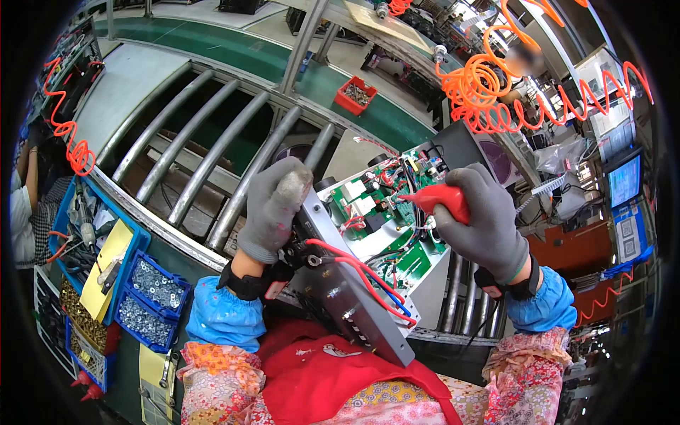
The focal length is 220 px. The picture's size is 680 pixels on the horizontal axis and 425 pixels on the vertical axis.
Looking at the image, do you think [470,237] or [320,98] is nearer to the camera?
[470,237]

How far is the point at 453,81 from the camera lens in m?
0.402

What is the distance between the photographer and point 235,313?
0.224m

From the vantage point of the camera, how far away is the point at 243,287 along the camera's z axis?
23.6cm

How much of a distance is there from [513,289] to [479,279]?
55mm

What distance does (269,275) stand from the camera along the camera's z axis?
0.898ft

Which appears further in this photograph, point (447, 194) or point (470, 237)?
point (447, 194)

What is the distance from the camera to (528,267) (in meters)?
0.187

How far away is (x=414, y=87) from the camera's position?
1.130 meters

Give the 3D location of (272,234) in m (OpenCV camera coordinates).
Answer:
(-0.069, 0.026, 0.210)

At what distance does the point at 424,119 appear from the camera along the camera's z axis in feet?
3.608

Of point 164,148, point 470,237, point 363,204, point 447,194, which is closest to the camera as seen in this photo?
point 470,237

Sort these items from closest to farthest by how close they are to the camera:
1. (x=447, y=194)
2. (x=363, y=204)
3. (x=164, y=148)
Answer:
(x=447, y=194) < (x=363, y=204) < (x=164, y=148)

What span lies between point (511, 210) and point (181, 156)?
3.352 ft

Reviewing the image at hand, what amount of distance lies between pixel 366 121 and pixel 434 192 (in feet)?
2.357

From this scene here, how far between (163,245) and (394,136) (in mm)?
944

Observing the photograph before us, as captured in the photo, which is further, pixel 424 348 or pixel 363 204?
pixel 424 348

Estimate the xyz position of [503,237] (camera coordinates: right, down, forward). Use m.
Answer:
(0.170, 0.031, 0.182)

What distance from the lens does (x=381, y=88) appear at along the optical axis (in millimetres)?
1033

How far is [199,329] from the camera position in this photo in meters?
0.201

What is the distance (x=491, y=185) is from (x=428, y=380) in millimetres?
251

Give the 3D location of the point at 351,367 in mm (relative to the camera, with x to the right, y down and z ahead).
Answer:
(12, 186, 203)

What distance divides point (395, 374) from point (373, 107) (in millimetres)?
1007
